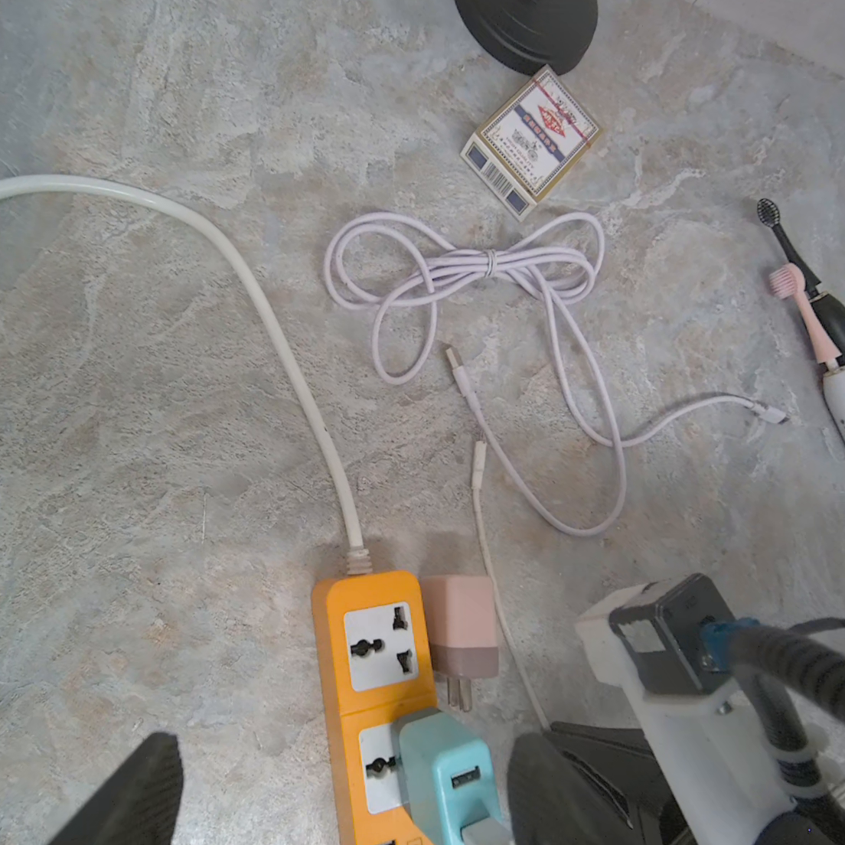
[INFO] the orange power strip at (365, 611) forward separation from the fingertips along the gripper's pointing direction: 12 centimetres
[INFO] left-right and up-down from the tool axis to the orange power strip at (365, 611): 1 centimetre right, 8 centimetres down
